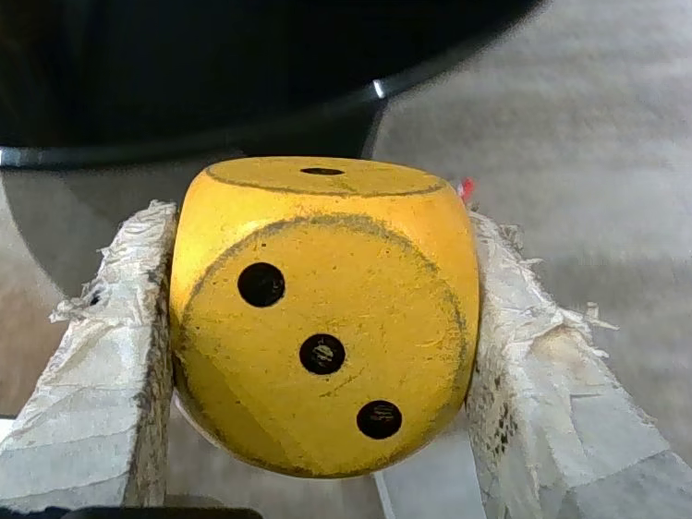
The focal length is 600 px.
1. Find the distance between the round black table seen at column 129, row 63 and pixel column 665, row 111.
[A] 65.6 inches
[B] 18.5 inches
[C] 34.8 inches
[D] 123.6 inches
C
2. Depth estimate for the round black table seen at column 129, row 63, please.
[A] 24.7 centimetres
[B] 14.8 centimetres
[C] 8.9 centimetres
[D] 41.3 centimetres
D
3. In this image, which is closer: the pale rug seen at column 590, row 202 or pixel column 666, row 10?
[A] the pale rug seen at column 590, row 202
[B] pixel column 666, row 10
A
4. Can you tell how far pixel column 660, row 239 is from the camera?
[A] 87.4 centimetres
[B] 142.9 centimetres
A
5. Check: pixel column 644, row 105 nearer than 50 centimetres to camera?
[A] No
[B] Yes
A
